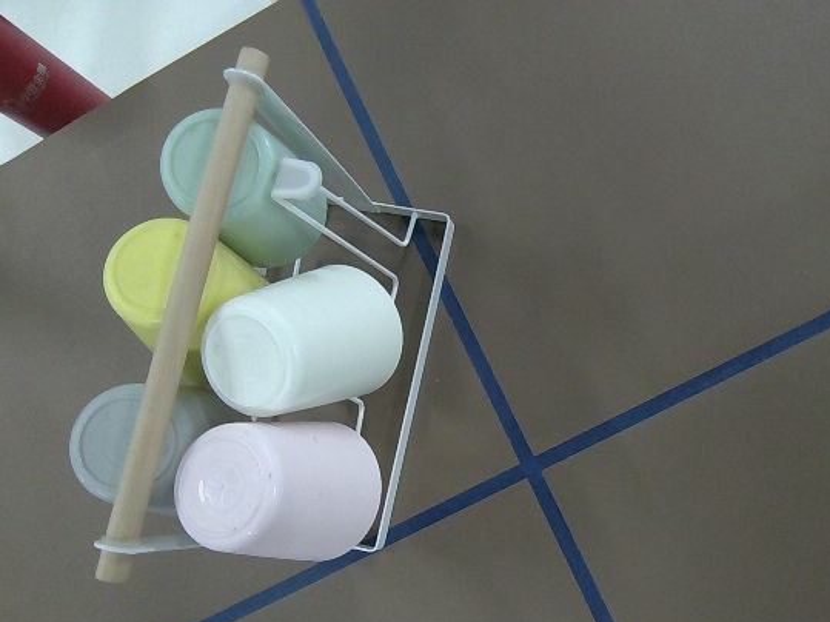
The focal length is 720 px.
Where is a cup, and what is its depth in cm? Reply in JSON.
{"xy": [285, 491], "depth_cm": 31.7}
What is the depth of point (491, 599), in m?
0.449
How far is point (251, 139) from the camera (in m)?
0.350
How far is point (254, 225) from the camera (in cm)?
36.5
